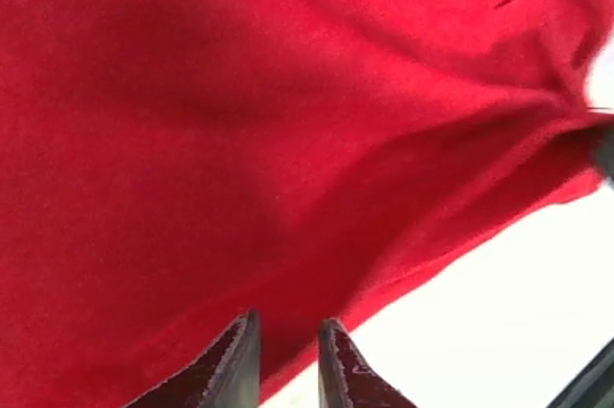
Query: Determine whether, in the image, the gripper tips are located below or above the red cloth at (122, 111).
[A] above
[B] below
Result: B
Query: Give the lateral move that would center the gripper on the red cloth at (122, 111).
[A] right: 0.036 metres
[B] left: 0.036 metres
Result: B
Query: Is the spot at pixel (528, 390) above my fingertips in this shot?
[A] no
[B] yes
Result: A
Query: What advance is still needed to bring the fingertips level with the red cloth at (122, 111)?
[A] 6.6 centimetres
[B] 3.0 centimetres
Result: B
